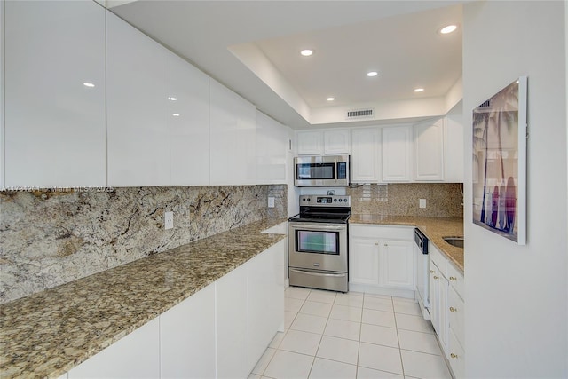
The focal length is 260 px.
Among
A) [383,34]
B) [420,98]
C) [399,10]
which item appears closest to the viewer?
[399,10]

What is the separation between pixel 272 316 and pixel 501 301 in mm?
1593

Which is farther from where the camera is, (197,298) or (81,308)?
(197,298)

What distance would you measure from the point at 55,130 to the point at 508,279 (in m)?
1.75

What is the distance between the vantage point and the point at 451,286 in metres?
1.76

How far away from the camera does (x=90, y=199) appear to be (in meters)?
1.39

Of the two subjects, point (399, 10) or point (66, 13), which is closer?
point (66, 13)

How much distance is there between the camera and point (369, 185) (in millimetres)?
3891

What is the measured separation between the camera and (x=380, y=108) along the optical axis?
3.26 m

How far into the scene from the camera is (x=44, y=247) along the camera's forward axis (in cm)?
119

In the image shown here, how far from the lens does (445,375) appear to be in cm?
188

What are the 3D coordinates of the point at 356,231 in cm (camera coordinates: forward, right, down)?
(331, 91, 52)

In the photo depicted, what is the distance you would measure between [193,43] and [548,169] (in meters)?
1.67

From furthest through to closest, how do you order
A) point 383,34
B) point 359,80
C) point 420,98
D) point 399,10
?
point 420,98 > point 359,80 > point 383,34 > point 399,10

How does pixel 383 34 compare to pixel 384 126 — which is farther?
pixel 384 126

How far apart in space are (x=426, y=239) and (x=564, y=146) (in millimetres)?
2011

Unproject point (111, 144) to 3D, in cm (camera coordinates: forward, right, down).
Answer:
(116, -76, -20)

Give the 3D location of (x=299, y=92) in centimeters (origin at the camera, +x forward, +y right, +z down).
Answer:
(294, 17, -108)

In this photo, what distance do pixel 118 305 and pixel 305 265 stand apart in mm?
2615

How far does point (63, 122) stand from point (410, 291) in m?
3.54

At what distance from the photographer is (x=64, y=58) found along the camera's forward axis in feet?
3.24

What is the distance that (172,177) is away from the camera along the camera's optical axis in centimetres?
152

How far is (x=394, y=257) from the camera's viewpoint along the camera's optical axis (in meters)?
3.18
